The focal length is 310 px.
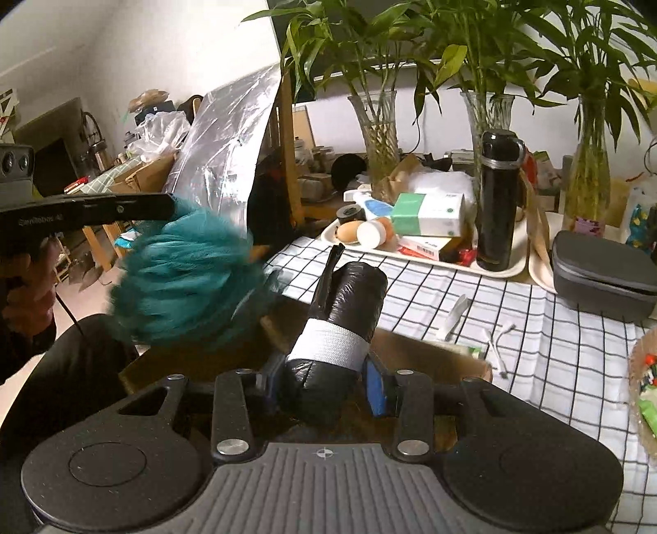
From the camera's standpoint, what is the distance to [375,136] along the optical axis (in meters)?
0.645

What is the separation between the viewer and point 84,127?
107.23 inches

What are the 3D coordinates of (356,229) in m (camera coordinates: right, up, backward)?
(0.065, 0.116, -0.628)

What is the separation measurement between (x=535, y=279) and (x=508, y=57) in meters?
0.415

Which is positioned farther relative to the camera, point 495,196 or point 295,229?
point 295,229

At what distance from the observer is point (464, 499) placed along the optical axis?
4.0cm

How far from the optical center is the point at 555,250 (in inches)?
15.32

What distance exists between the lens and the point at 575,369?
0.297m

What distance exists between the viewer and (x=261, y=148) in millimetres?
761

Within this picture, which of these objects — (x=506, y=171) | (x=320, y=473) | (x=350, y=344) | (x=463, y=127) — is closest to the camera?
(x=320, y=473)

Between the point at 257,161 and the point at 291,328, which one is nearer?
the point at 291,328

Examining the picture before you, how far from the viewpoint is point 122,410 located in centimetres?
6.3

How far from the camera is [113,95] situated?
2.052 metres

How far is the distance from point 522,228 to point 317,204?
2.401 ft

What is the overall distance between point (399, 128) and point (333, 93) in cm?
35.5

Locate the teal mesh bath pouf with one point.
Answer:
(181,275)

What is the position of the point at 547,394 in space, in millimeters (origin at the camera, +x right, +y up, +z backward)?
(273, -133, -288)

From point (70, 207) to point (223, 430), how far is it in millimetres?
161
